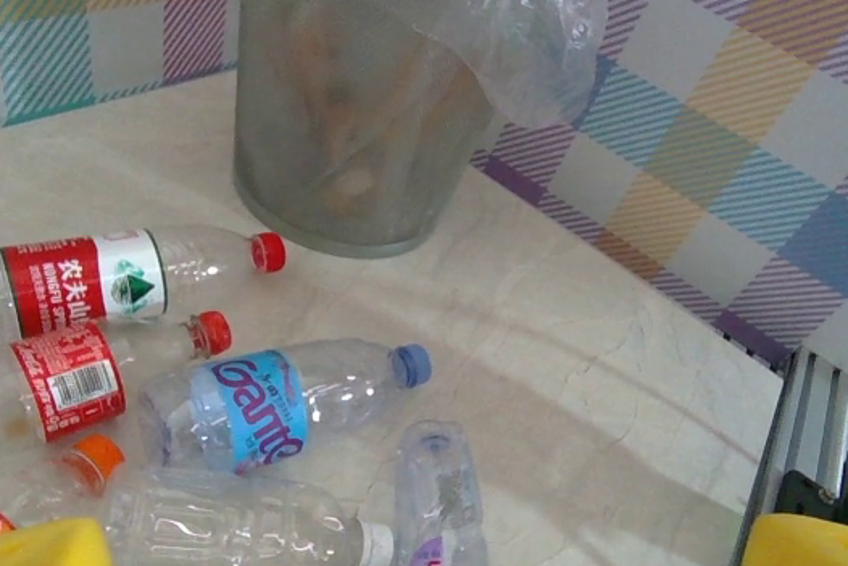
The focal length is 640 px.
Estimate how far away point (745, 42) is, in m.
0.623
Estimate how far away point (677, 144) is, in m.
0.702
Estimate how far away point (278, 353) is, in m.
0.398
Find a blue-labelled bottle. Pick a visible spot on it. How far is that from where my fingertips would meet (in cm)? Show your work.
Where the fingertips would meet: pixel (426, 551), depth ≈ 9.3 cm
Blue-labelled bottle: pixel (234, 415), depth ≈ 36.1 cm
Forward = object depth - fingertip depth = 36.1 - 9.3 = 26.8 cm
Right of the fingertips ≈ -10.7 cm
Down from the fingertips ≈ 2.4 cm
Straight-line distance = √(forward² + right² + down²) = √(26.8² + (-10.7)² + 2.4²) = 29.0 cm
